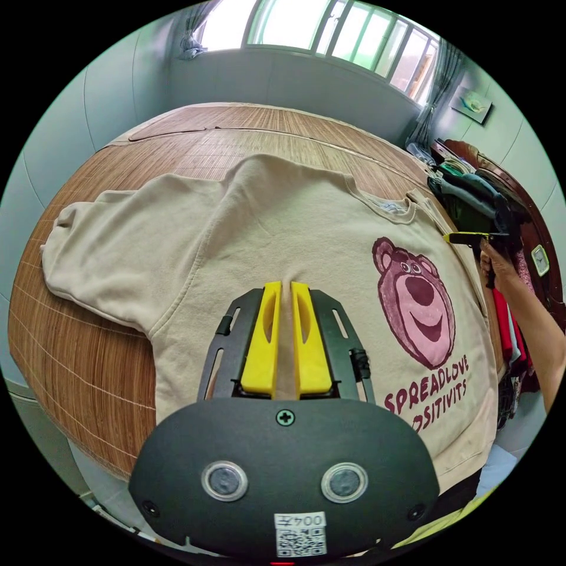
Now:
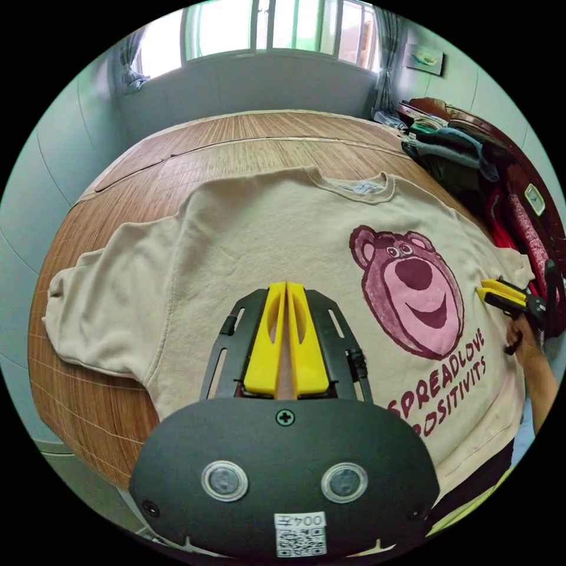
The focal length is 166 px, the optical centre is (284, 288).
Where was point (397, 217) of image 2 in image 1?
[412, 240]
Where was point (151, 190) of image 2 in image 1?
[192, 152]
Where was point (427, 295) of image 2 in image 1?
[427, 311]
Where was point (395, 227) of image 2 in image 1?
[410, 247]
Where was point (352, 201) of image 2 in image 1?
[378, 215]
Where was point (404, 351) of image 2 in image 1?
[405, 352]
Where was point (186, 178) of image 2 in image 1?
[230, 151]
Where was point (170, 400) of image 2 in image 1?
[177, 356]
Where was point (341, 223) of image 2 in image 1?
[367, 230]
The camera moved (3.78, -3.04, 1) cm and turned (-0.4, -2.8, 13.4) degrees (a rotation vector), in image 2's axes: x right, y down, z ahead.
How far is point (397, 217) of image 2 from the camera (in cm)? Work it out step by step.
Same point in image 1: (412, 240)
Lens distortion: too large to triangulate
Depth: about 25.2 cm
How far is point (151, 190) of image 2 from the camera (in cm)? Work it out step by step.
Same point in image 1: (192, 152)
Lens distortion: too large to triangulate
Depth: about 27.3 cm
